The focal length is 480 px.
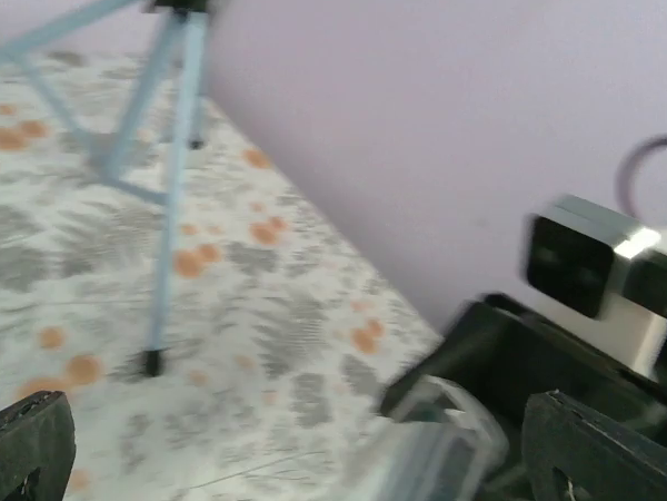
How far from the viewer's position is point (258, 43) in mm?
800

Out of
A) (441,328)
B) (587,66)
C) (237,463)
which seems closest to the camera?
(237,463)

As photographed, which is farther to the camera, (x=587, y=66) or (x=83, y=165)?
(x=587, y=66)

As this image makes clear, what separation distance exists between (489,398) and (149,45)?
0.787m

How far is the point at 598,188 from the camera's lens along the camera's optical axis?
2.155ft

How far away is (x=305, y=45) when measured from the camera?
76.7cm

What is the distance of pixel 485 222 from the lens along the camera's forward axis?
73.3 centimetres

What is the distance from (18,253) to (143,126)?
0.299 m

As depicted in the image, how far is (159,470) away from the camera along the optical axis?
37.7 centimetres

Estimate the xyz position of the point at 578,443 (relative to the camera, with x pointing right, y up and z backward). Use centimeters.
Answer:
(3.9, -3.1, -8.0)

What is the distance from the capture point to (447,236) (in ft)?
2.503

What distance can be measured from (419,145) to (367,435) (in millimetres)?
424

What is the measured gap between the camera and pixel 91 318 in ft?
1.391

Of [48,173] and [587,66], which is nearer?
[48,173]

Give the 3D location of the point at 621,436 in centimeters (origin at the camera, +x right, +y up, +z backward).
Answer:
(4.2, -2.7, -7.5)

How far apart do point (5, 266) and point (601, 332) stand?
45.0 cm

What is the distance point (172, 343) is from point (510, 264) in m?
0.505

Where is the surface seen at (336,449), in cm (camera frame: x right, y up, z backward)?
(0.2, -20.3, -49.8)

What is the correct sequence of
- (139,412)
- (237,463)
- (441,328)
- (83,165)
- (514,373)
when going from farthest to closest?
(441,328) → (83,165) → (237,463) → (139,412) → (514,373)

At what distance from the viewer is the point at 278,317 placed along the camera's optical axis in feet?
1.872

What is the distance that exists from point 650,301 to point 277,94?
0.710 metres

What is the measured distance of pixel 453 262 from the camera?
0.772m

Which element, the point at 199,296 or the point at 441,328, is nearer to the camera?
the point at 199,296
